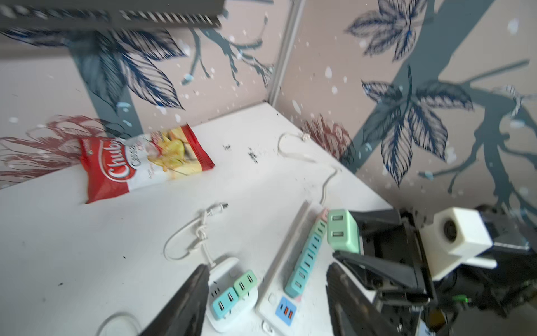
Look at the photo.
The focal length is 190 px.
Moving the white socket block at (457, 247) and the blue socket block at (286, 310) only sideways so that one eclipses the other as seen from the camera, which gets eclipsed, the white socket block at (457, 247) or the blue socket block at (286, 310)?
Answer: the blue socket block
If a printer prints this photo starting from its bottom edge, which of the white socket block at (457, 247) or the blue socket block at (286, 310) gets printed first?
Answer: the blue socket block
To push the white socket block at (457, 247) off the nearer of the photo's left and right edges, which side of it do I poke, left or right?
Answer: left
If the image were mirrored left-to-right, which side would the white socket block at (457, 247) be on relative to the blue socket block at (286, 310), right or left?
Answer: left
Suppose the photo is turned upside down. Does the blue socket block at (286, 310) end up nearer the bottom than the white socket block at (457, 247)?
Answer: no
